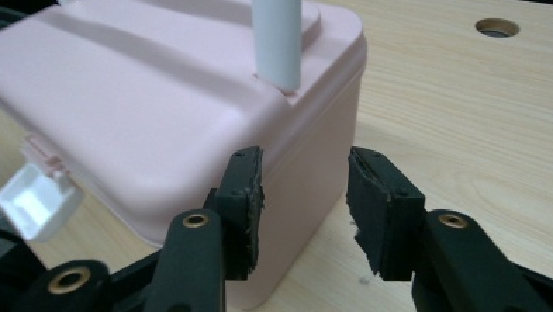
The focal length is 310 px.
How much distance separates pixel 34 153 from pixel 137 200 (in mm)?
88

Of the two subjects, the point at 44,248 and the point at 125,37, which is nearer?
the point at 125,37

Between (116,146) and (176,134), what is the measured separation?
2.4cm

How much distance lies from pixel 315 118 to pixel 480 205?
182mm

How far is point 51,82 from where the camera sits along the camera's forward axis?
0.148 meters

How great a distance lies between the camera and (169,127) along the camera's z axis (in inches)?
4.69

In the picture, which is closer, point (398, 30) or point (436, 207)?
point (436, 207)

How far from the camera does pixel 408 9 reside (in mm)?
446

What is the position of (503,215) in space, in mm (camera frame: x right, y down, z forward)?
(174, 46, 234)

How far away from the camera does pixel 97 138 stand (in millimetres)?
121

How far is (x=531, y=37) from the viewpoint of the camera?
368mm

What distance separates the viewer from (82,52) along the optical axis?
0.161 m

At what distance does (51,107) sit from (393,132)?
0.889ft

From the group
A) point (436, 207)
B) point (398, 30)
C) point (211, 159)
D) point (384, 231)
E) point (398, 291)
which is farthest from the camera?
point (398, 30)

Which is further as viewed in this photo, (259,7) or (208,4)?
(208,4)

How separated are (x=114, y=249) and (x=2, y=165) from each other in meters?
0.204

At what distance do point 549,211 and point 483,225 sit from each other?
52mm

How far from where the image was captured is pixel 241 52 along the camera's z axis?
0.475 feet

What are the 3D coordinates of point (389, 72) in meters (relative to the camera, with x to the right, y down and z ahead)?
(0.133, -0.099, 0.358)

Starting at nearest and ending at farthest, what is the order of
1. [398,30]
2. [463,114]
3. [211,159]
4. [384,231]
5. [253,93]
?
[384,231] < [211,159] < [253,93] < [463,114] < [398,30]

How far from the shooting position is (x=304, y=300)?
0.214 metres

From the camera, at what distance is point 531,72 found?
0.329 meters

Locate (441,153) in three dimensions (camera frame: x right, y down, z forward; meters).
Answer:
(0.150, -0.002, 0.277)
